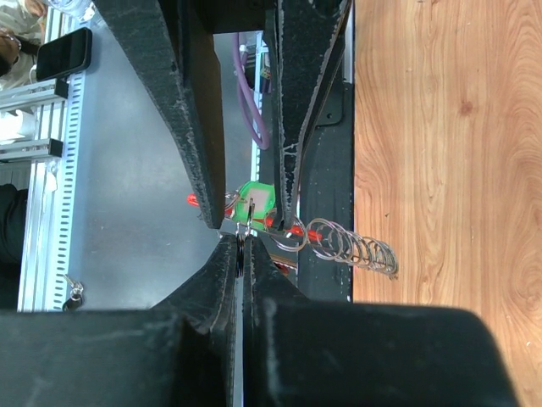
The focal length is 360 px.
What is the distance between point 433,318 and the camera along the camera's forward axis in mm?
34

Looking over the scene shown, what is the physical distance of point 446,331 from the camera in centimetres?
3.4

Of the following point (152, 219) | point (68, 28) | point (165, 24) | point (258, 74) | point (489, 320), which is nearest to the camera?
point (165, 24)

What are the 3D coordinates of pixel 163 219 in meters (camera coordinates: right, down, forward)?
(-0.159, 0.023, 0.528)

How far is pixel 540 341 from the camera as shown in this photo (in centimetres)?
35.8

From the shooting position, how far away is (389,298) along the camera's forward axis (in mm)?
409

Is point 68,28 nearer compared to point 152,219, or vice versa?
point 152,219

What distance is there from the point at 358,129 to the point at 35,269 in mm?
594

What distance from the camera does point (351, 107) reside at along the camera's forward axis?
0.444 meters

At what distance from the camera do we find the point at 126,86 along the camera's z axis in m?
0.584

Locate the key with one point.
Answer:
[244,226]

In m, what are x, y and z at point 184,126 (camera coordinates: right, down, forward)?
(-0.026, -0.023, 0.107)

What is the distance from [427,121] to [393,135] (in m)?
0.037

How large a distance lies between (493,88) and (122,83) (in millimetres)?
523

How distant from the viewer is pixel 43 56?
0.651 metres

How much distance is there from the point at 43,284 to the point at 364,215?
1.823ft

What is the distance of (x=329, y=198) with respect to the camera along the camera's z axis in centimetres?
44.0

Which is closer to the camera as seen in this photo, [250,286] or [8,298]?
[250,286]
